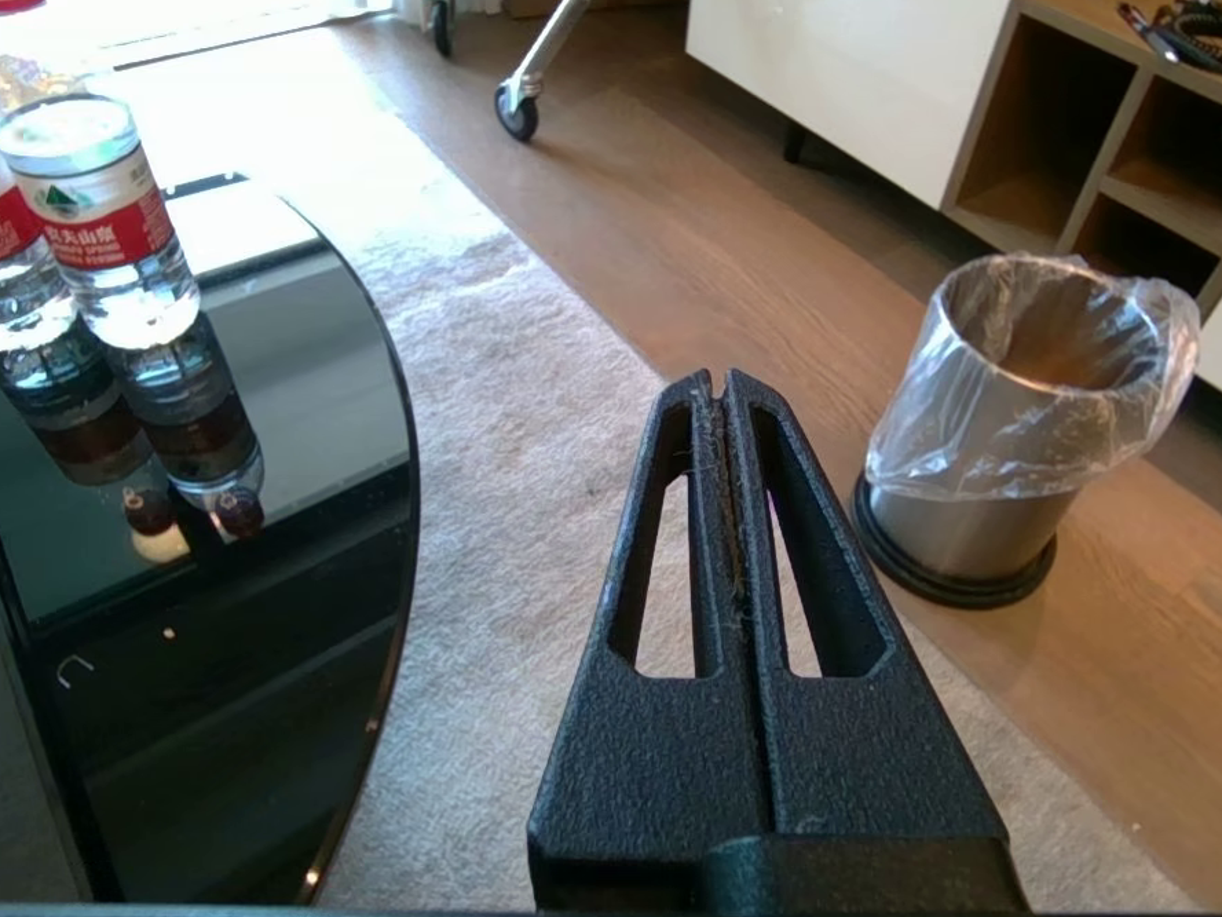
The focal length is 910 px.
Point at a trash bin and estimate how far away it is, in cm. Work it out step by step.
Pixel: (1053, 362)
Endpoints: (945, 601), (1091, 270)
Span in the image = sqrt((1091 - 945)^2 + (601 - 270)^2) = 362 px
Real span: about 35.8 cm
Distance = focal length * real span / span in the image = 910 * 35.8 / 362 = 90.0 cm
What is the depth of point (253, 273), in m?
0.569
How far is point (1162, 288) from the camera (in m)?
0.805
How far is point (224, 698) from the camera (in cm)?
37.8
